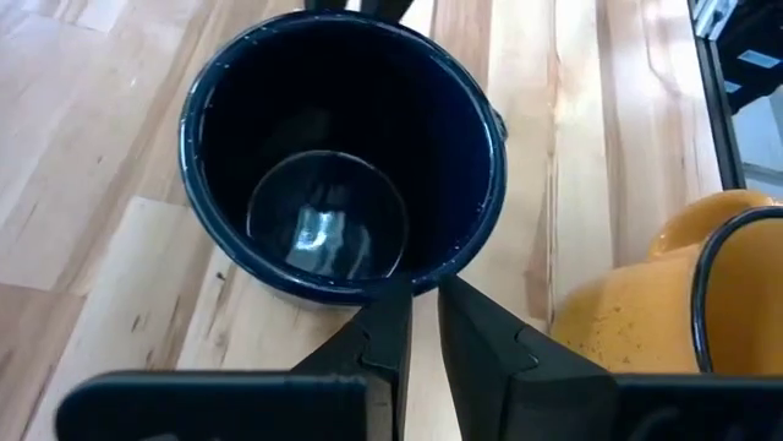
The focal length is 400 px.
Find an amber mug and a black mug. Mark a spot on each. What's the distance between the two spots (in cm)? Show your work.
Amber mug: pixel (680, 312), depth ≈ 13.2 cm
Black mug: pixel (344, 130), depth ≈ 16.1 cm
Offset in the image plane ≈ 13.5 cm
Depth offset = 16.1 - 13.2 = 2.9 cm
Total distance = √(offset in the image plane² + depth offset²) = √(13.5² + 2.9²) = 13.8 cm
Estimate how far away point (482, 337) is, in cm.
7.0
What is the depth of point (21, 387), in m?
0.15
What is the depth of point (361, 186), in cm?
16.8
